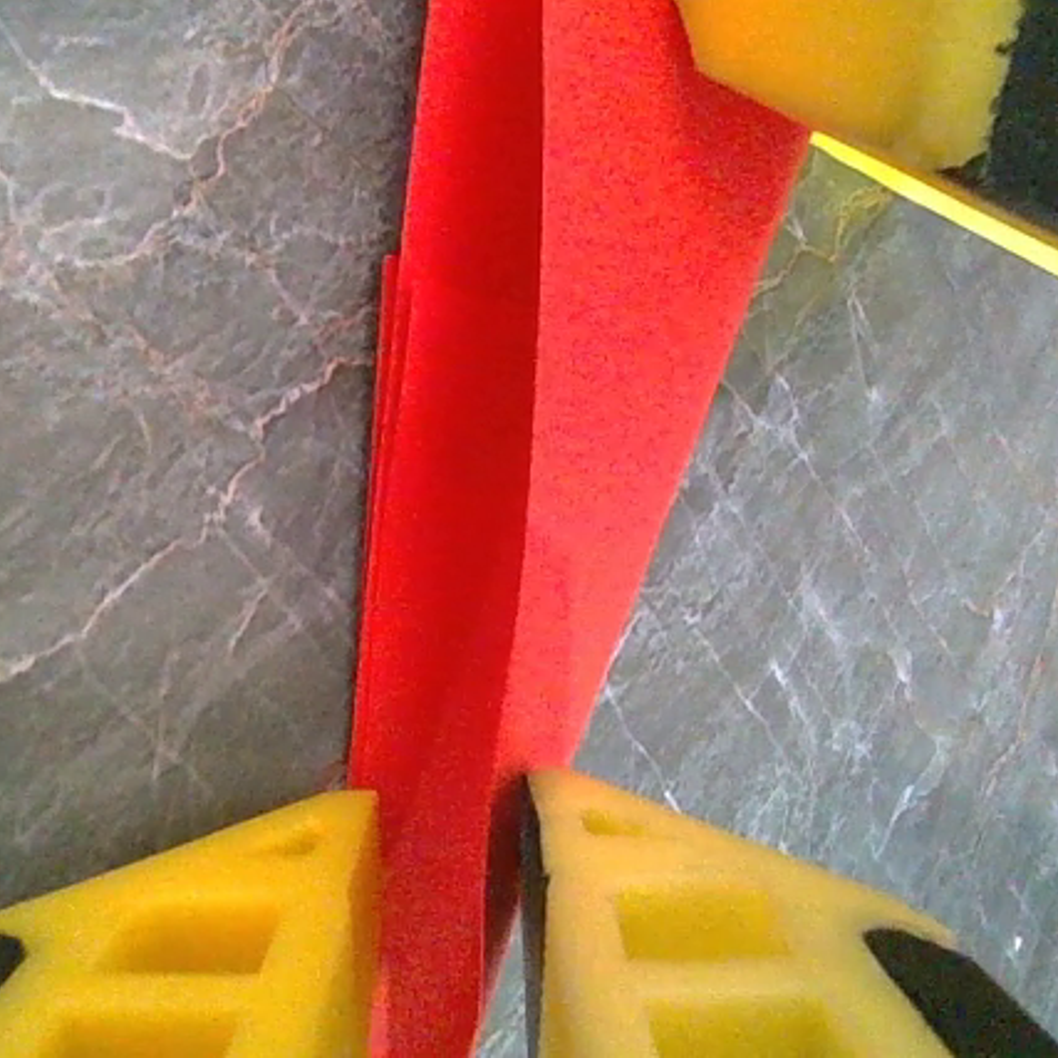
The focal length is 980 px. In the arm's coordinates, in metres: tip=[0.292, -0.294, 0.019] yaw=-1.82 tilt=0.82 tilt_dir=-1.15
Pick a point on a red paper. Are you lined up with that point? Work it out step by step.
Red paper: at (595, 192)
Going straight down, the gripper lands at: (444, 823)
Error right in the image ≈ 0.017 m
Error up in the image ≈ 0.063 m
Image right, in the arm's axes = (cos(yaw), sin(yaw)) = (cos(-1.82), sin(-1.82)) = (-0.247, -0.969)
Image up, in the arm's axes = (-sin(yaw), cos(yaw)) = (0.969, -0.247)
Move = error right × image right + error up × image up = 0.017 × (-0.247, -0.969) + 0.063 × (0.969, -0.247) = (0.057, -0.032) m
Target = tip + move = (0.292, -0.294) + (0.057, -0.032) = (0.349, -0.326) m
Length of the move = √(0.057² + (-0.032)²) = 0.065 m
Lined up (within 0.02 m)? 0.065 ≥ 0.02, so no
